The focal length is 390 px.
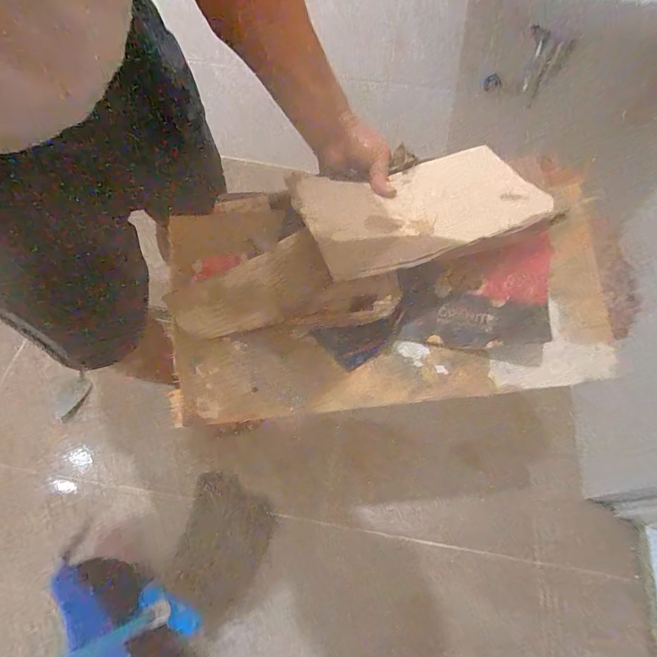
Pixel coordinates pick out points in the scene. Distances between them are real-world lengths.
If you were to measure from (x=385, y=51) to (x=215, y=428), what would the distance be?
1.12 meters

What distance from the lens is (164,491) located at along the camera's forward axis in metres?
0.96

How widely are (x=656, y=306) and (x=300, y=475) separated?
2.624ft

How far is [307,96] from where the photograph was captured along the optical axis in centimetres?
48.7

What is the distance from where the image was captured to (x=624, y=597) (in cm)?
88.5

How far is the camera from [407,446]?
1009 millimetres

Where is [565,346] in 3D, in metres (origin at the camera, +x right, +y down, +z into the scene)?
(0.310, 0.023, 0.514)

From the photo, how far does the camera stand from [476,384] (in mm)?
498

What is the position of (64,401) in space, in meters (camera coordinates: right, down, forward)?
(-0.742, 0.204, 1.104)

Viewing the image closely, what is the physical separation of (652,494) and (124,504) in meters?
1.20

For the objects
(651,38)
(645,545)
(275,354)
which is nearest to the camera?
(275,354)

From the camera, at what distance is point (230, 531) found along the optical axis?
3.023ft

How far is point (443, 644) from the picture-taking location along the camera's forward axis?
83.8cm

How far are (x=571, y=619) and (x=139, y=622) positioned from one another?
2.947 ft

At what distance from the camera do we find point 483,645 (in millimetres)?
845

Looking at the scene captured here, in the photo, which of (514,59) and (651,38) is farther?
(514,59)

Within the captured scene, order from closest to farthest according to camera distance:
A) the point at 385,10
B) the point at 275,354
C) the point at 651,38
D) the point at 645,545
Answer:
the point at 275,354
the point at 651,38
the point at 645,545
the point at 385,10

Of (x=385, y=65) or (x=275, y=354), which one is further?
(x=385, y=65)

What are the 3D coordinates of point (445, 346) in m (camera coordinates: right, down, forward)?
(0.147, 0.023, 0.494)

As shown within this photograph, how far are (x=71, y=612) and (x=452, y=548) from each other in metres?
0.76

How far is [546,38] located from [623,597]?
1.30 m

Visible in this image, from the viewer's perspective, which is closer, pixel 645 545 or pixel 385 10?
pixel 645 545

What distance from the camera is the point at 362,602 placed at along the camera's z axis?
0.88m
